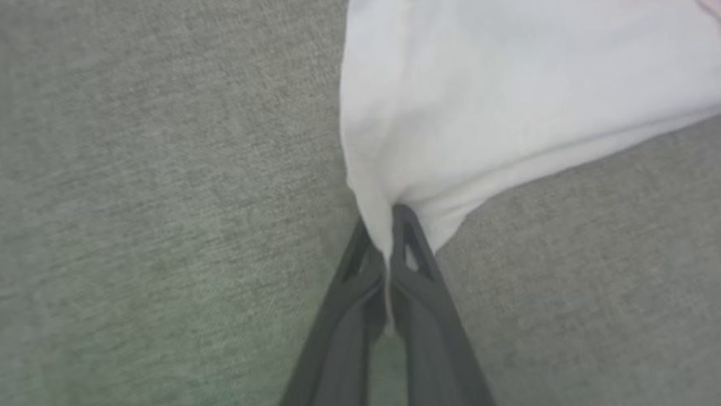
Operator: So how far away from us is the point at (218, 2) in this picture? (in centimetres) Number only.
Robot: 11.2
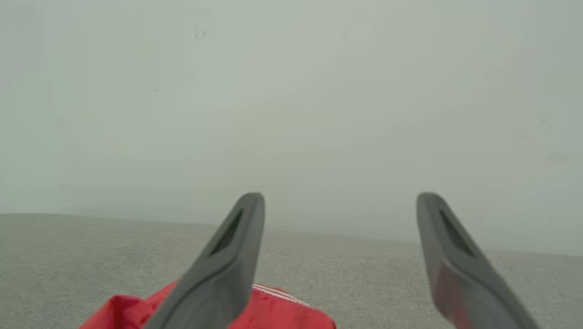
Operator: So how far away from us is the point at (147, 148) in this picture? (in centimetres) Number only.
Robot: 73.3
